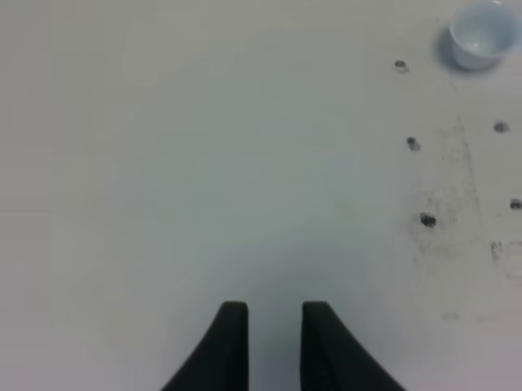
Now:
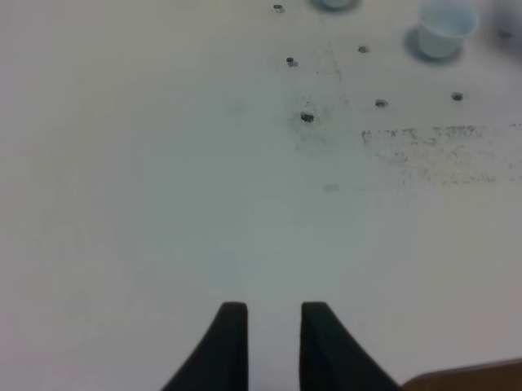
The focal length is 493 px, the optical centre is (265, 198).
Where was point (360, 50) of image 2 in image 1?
[496, 128]
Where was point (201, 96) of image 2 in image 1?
[311, 187]
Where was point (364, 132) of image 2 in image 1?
[493, 243]
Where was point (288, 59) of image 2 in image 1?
[409, 140]
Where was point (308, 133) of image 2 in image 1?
[428, 241]
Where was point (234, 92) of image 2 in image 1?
[348, 183]
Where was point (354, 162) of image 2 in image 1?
[480, 284]
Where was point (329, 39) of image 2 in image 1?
[459, 111]
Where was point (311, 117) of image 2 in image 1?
[433, 220]
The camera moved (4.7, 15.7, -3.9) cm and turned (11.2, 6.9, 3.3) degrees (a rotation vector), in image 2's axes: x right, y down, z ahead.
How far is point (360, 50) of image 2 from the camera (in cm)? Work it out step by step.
Match in image 1: (496, 128)
Lens distortion: small
Without the rotation = (496, 128) rotated by (-11.2, -6.9, -3.3) degrees = (424, 215)
Parallax in y = 215 - 50 = 165 px
Pixels from centre = 215 - 198 = 17 px
Depth = (focal length · move down - pixels from centre · move ahead) / parallax = (493 · 15.7 - 17 · (-3.9)) / 165 = (7740.1 - (-66.3)) / 165 = 7806.4 / 165 = 47.3 cm
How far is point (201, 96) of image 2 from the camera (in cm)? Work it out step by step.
Match in image 1: (311, 187)
Lens distortion: small
Without the rotation = (311, 187) rotated by (-11.2, -6.9, -3.3) degrees = (254, 283)
Parallax in y = 283 - 96 = 187 px
Pixels from centre = 283 - 198 = 85 px
Depth = (focal length · move down - pixels from centre · move ahead) / parallax = (493 · 15.7 - 85 · (-3.9)) / 187 = (7740.1 - (-331.5)) / 187 = 8071.6 / 187 = 43.2 cm
